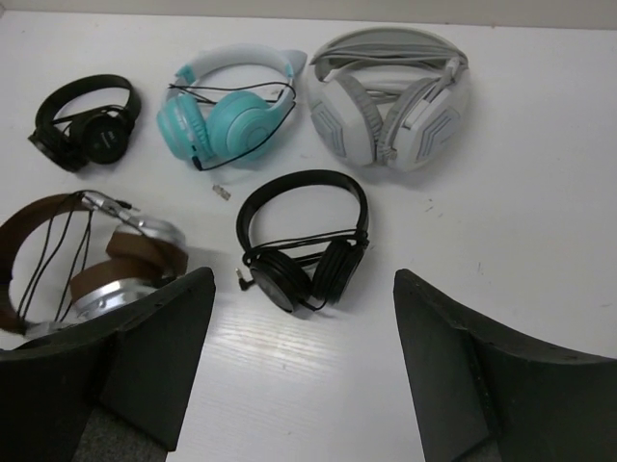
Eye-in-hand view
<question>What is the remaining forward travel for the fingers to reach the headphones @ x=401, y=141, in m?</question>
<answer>0.234 metres.</answer>
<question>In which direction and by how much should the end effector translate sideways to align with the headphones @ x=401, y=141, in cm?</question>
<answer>Right: 9.0 centimetres.</answer>
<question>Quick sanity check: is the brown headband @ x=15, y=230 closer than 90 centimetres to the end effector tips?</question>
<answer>Yep.</answer>
